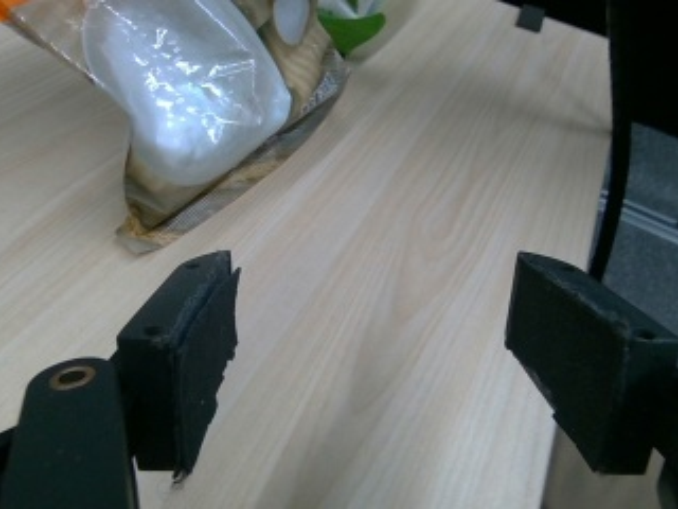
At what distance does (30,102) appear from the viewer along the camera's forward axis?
24.2 centimetres

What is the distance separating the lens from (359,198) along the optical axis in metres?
0.23

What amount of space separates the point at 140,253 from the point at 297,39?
0.398 feet

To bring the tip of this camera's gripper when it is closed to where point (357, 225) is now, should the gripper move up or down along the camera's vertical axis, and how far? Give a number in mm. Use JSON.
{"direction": "up", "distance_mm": 21}

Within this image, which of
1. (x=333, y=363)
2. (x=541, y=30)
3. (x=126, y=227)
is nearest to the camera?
(x=333, y=363)

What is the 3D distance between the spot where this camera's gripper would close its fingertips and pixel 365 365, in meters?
0.07

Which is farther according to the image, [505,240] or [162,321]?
[505,240]

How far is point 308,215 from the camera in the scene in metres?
0.22

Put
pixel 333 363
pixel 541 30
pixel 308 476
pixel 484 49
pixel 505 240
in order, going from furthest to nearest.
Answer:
pixel 541 30 > pixel 484 49 > pixel 505 240 > pixel 333 363 > pixel 308 476

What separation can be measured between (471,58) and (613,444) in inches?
12.72

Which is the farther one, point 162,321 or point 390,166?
point 390,166

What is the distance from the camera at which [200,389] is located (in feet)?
0.25

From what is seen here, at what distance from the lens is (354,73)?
303mm

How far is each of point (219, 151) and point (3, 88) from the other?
6.00 inches

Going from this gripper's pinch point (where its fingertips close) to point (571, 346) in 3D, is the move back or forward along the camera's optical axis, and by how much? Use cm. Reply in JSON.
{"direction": "back", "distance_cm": 3.1}

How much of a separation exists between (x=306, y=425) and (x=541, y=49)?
0.35 meters

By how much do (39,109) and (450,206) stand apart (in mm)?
222

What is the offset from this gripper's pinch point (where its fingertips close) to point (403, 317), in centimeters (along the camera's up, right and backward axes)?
(-1.9, 1.9, -7.9)

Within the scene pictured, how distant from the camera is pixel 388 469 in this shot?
0.506ft

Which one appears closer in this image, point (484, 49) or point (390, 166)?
point (390, 166)

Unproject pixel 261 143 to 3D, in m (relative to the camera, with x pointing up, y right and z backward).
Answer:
(0.051, -0.036, -0.211)

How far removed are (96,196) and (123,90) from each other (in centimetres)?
6.3

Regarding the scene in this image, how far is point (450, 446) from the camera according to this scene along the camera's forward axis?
16.2 cm

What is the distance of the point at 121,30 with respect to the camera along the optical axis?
6.53 inches

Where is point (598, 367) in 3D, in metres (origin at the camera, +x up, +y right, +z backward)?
(-0.018, 0.042, -0.075)

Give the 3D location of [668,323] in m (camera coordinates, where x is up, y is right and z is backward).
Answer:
(-0.152, 0.728, -1.018)

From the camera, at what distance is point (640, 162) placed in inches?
54.02
